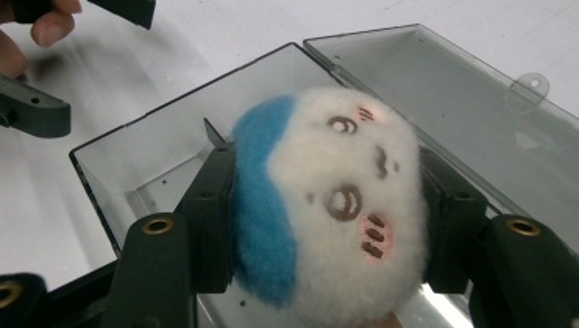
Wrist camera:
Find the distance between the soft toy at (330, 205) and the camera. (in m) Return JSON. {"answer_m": 0.077}
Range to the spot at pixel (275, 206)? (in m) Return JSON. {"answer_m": 0.079}
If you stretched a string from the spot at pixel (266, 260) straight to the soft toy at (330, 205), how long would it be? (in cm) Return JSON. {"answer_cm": 1.9}
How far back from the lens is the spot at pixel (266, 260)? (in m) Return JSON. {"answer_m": 0.078}
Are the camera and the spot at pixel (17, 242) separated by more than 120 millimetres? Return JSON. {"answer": true}
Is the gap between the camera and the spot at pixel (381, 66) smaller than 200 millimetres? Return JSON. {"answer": false}
